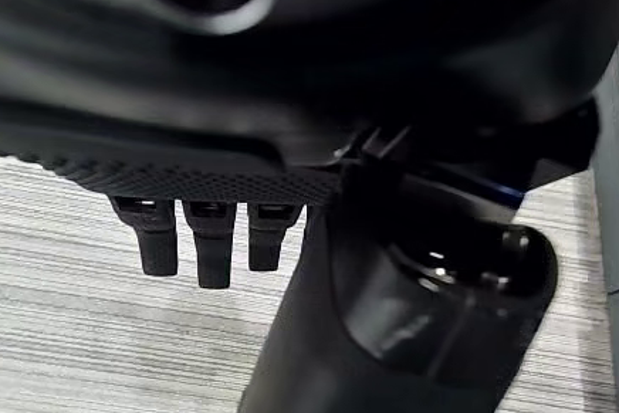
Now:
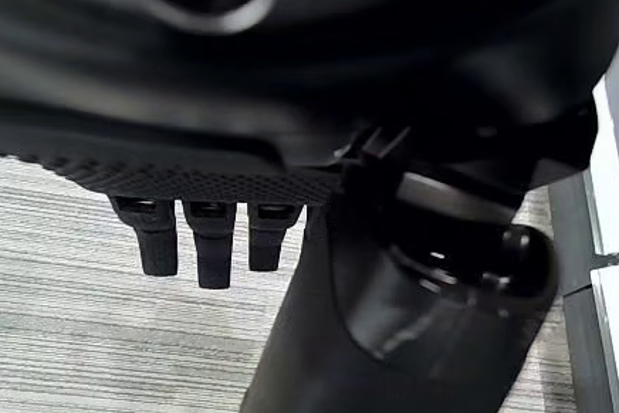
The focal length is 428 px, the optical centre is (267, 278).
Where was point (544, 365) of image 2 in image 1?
[585, 363]
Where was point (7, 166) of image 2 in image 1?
hidden
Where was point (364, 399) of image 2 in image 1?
on the gripper
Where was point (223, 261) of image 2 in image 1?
on the gripper
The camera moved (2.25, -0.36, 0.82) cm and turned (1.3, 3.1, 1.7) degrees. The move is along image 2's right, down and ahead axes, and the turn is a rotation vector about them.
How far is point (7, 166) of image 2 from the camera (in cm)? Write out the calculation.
Match in image 1: hidden, so can't triangulate
Depth ~ 62.7 cm
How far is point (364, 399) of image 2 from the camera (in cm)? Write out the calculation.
Match in image 1: it moves with the camera, so can't triangulate
Depth ~ 7.0 cm
